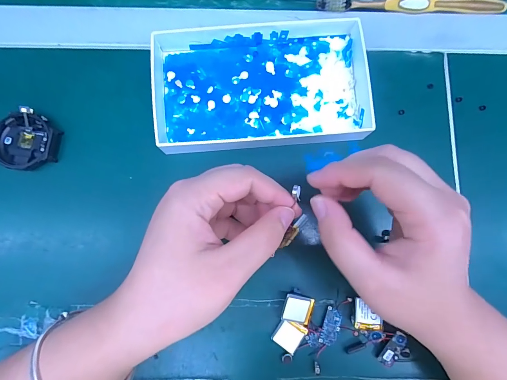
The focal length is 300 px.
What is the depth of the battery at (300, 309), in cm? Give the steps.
Endpoints: (284, 305), (311, 312)
Real size ≈ 2.2 cm
Size in the image = sqrt((311 - 284)^2 + (312 - 305)^2) = 28 px
Depth = focal length * real size / size in the image = 300 * 2.2 / 28 = 23.6 cm
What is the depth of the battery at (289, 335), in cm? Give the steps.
Endpoints: (302, 325), (285, 350)
Real size ≈ 2.4 cm
Size in the image = sqrt((302 - 285)^2 + (350 - 325)^2) = 30 px
Depth = focal length * real size / size in the image = 300 * 2.4 / 30 = 24.0 cm
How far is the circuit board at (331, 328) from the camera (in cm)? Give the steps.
Endpoints: (337, 308), (325, 345)
Real size ≈ 3.1 cm
Size in the image = sqrt((337 - 325)^2 + (345 - 308)^2) = 39 px
Depth = focal length * real size / size in the image = 300 * 3.1 / 39 = 23.8 cm
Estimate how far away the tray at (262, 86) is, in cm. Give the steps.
Endpoints: (152, 93), (370, 76)
Real size ≈ 18.8 cm
Size in the image = sqrt((370 - 152)^2 + (93 - 76)^2) = 219 px
Depth = focal length * real size / size in the image = 300 * 18.8 / 219 = 25.8 cm
